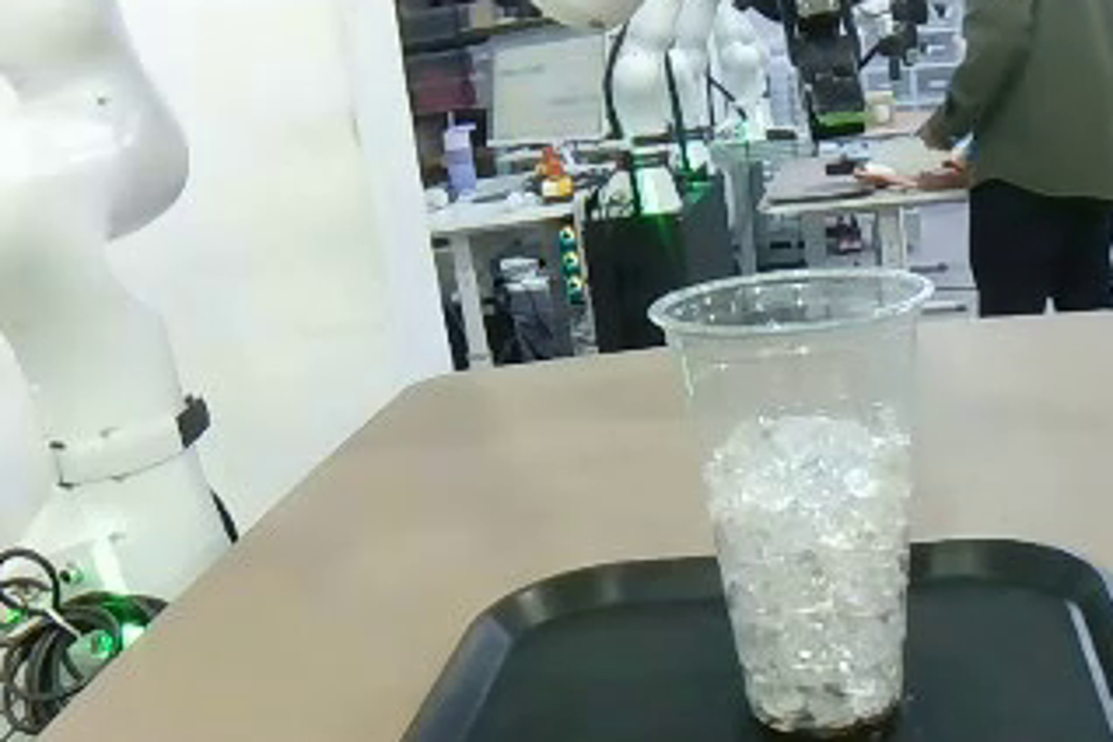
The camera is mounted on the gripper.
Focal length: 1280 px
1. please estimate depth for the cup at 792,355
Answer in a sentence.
I'd estimate 0.356 m.
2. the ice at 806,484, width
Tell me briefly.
0.057 m or so.
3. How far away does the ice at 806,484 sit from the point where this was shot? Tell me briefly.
0.375 m.
